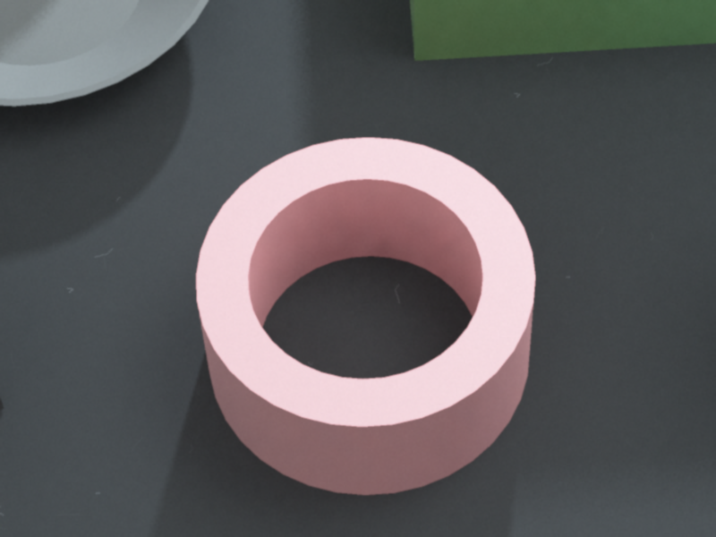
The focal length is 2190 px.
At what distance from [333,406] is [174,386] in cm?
8.1

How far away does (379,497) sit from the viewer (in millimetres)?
720

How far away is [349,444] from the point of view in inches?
27.21

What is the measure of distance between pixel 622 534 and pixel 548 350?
2.84 inches

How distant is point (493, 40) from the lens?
807 mm

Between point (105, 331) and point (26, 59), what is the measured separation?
12.1 centimetres

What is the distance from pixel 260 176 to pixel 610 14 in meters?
0.154

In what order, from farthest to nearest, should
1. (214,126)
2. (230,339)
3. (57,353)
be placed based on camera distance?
(214,126) → (57,353) → (230,339)

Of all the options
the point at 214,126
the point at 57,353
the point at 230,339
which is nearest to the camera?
the point at 230,339

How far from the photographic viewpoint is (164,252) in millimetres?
773

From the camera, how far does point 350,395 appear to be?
0.686 m

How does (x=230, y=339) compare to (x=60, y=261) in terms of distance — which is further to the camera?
(x=60, y=261)

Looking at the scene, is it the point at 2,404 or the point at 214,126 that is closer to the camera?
the point at 2,404

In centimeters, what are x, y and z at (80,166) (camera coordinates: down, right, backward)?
(-3.7, -10.0, -79.3)

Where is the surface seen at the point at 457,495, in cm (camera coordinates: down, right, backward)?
(7.4, 3.3, -72.0)

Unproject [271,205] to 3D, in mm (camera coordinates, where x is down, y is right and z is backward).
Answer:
(-21, -29, -724)

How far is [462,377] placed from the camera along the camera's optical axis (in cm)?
68.8

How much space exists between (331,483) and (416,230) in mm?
93

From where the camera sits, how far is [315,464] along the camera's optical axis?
2.325 ft

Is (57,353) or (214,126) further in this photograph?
(214,126)

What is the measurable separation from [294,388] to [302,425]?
1.2cm

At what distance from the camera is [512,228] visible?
2.352 feet

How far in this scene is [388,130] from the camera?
2.618ft
